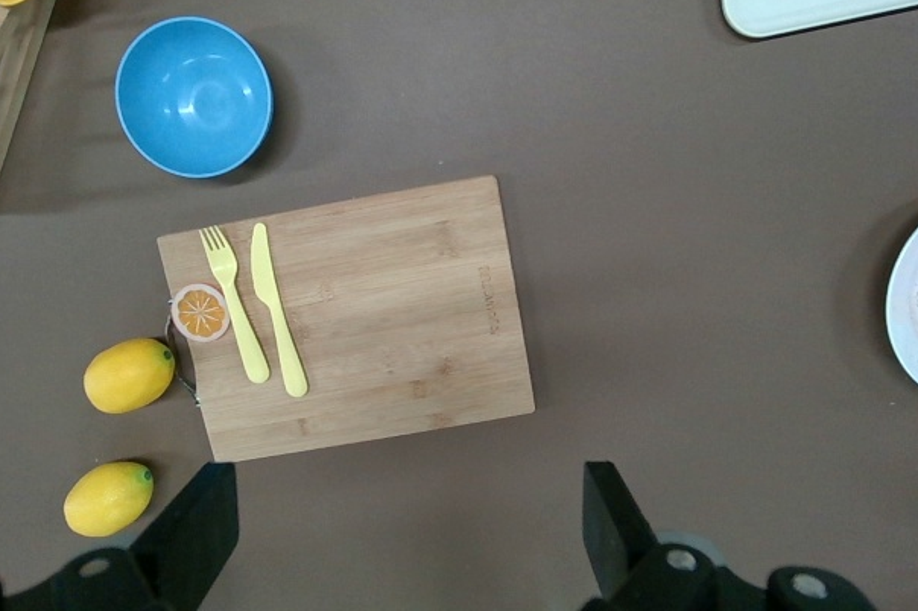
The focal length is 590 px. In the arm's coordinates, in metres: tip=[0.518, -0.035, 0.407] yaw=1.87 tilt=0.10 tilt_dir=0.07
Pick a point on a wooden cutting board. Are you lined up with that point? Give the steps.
Wooden cutting board: at (398, 283)
Spot straight below the gripper: (447, 241)
Gap right in the picture: about -0.047 m
Gap up in the picture: about -0.040 m
Picture right, in the arm's axes = (cos(yaw), sin(yaw)) = (cos(1.87), sin(1.87)) = (-0.295, 0.956)
Picture up, in the arm's axes = (-sin(yaw), cos(yaw)) = (-0.956, -0.295)
Move = gap right * picture right + gap up * picture up = -0.047 * (-0.295, 0.956) + (-0.040) * (-0.956, -0.295) = (0.052, -0.033) m
Target = tip + move = (0.518, -0.035) + (0.052, -0.033) = (0.570, -0.068) m
Distance to move = sqrt(0.052^2 + (-0.033)^2) = 0.062 m
Lined up (within 0.02 m)? 0.062 >= 0.02, so no
